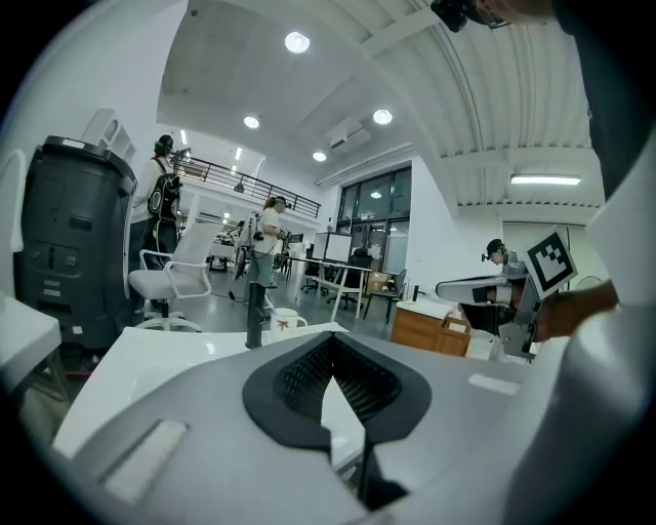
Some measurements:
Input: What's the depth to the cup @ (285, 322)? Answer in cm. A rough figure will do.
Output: 38
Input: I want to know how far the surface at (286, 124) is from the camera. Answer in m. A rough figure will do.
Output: 4.16
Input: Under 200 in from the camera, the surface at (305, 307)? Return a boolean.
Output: true
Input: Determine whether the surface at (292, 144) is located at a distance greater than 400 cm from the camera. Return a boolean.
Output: true
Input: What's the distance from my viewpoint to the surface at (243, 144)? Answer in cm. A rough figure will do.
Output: 438
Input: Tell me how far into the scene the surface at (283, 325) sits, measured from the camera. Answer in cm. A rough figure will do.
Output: 38
